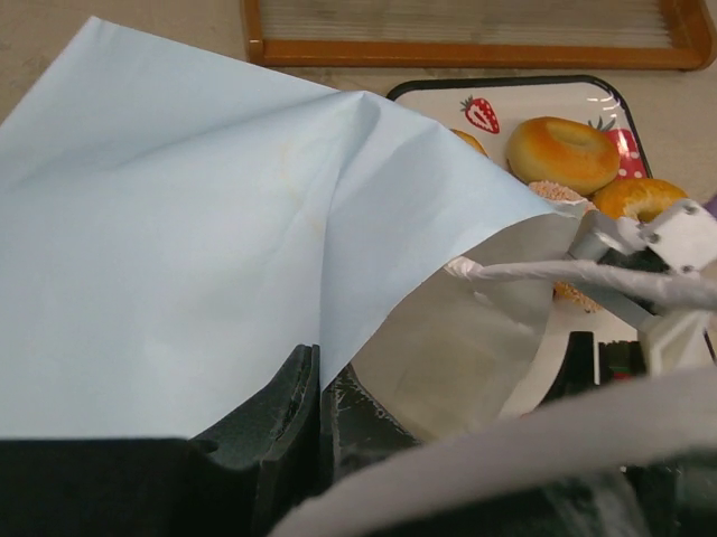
How far is pixel (450,212) from me, looking through this camera?
Options: 289 mm | 136 mm
-> 136 mm
how far away is pixel (25,414) from the camera in this shot
Options: 241 mm | 352 mm
-> 241 mm
From this vantage point, how far off is pixel (253,417)?
Options: 147 mm | 86 mm
-> 86 mm
What distance is pixel (269,281) from the camera at?
Options: 109 mm | 482 mm | 52 mm | 229 mm
-> 229 mm
Tell me by how much pixel (633,132) is farther from the camera than pixel (497,192).
Options: 350 mm | 164 mm
-> 350 mm
what is distance between pixel (497,192) and pixel (450,212)
Measure in mm.
-> 15 mm
